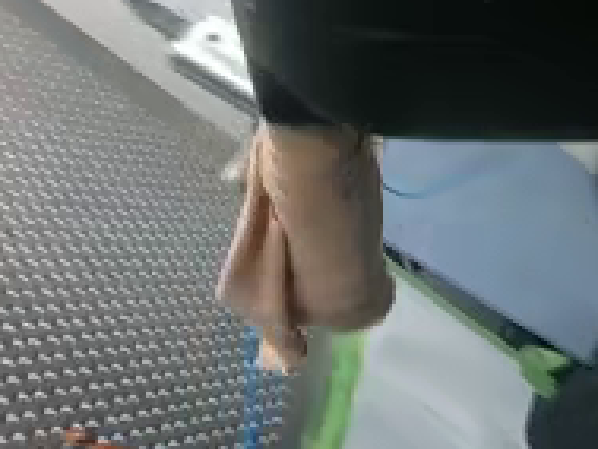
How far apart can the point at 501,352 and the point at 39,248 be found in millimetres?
608

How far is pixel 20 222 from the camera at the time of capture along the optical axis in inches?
31.09

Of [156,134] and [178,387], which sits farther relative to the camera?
[156,134]

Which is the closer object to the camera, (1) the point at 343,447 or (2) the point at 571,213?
(1) the point at 343,447

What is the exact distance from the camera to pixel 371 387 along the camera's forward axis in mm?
934

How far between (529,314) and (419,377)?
25.7cm

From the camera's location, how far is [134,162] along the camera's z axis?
944 millimetres

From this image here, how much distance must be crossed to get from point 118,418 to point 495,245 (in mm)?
678

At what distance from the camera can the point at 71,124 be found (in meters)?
0.921

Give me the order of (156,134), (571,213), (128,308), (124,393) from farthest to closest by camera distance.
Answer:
(571,213), (156,134), (128,308), (124,393)

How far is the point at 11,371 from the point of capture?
683mm

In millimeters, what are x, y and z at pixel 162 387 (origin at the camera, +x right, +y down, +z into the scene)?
(-102, 124, 758)

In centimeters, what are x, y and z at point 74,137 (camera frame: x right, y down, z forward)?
(-19.8, -7.8, 91.0)

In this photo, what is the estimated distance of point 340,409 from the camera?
34.52 inches

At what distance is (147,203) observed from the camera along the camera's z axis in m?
0.910

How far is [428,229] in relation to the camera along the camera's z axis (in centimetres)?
119.7

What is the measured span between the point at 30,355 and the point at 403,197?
610mm

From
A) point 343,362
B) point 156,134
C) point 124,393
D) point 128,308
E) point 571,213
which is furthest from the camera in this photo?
point 571,213

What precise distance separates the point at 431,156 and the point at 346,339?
0.430 metres

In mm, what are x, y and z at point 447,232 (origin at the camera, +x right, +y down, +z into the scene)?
(188, 10, 1217)

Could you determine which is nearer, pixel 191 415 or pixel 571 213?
pixel 191 415

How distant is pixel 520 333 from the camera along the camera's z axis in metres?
1.205

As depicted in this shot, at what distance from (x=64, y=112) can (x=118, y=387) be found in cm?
30.8
